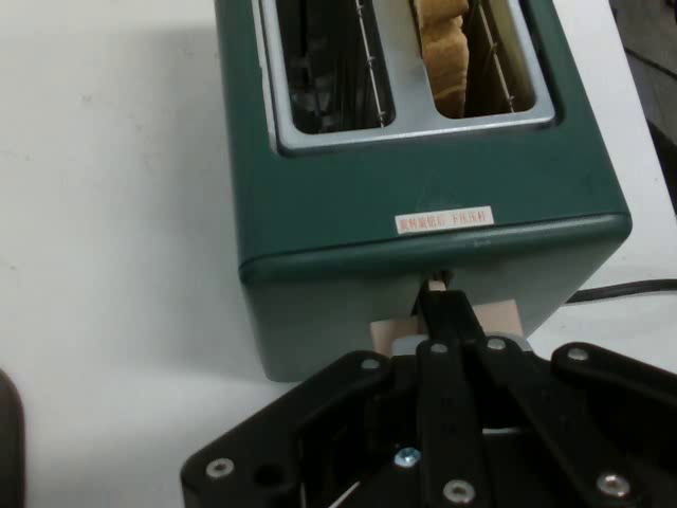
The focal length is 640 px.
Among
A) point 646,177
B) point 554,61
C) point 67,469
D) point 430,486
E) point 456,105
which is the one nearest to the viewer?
point 430,486

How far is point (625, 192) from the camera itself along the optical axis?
38.4 cm

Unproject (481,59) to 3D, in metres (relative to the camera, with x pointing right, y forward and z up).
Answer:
(0.056, 0.254, 0.076)

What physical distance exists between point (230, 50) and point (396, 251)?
9.5 centimetres

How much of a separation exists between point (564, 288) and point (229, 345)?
0.584 ft

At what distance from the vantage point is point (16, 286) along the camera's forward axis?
35.0 centimetres

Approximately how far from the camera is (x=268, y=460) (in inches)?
4.36

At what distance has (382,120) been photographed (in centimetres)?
22.5

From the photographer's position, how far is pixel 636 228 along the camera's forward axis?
375 mm

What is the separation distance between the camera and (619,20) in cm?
115.2

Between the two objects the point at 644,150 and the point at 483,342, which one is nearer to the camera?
the point at 483,342

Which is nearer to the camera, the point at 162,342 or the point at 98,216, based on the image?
the point at 162,342

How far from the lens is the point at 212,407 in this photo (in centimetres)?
32.8

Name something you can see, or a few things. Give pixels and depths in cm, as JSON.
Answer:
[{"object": "lever", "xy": [437, 285], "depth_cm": 20.3}, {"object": "toaster", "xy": [423, 201], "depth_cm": 19.8}, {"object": "toast", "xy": [444, 53], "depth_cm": 22.5}]

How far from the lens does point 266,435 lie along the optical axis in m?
0.119

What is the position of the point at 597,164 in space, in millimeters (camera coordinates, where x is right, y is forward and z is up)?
(82, 206, 28)

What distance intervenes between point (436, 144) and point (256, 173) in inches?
2.30

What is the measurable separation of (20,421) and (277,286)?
196mm
